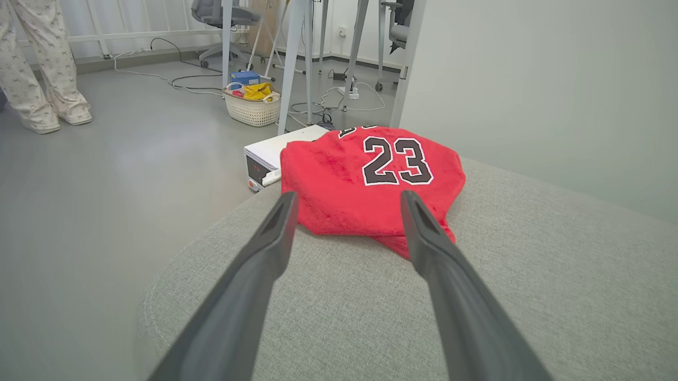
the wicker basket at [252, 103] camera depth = 1.289 m
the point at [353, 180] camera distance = 0.317 m
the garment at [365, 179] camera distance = 0.319 m
